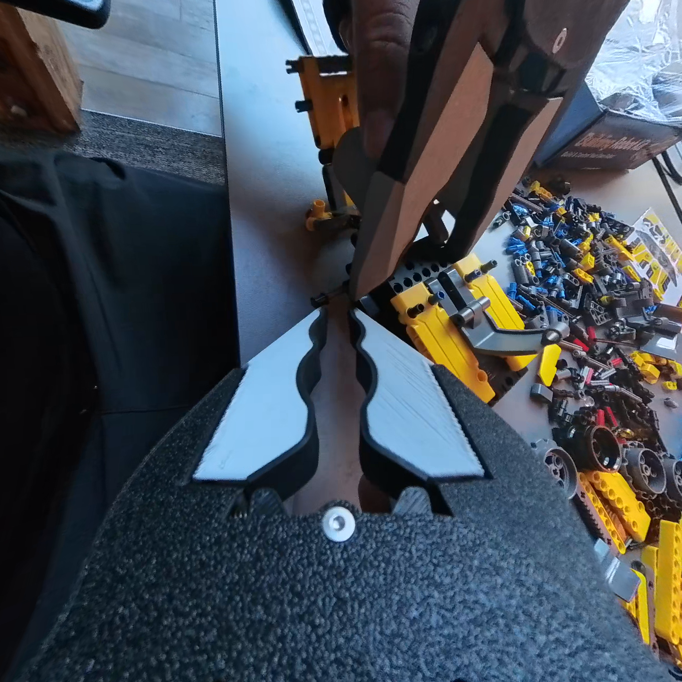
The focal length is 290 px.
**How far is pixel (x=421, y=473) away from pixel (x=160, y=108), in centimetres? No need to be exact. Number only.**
127

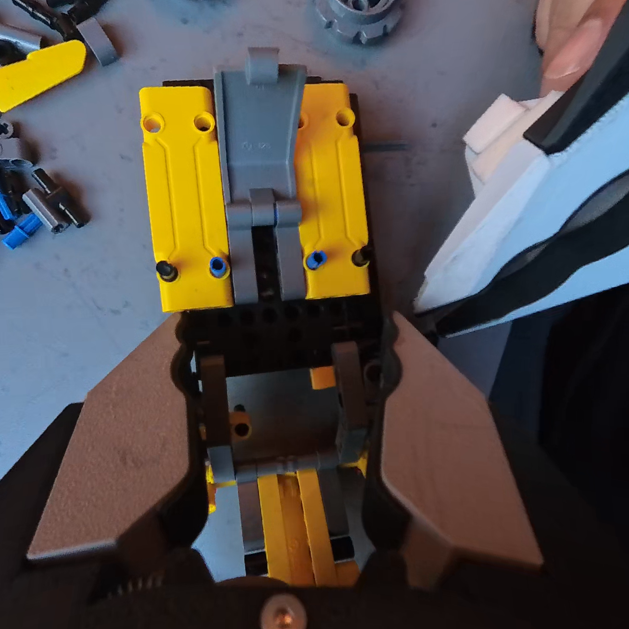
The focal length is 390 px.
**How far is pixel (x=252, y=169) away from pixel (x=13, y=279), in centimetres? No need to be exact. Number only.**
10

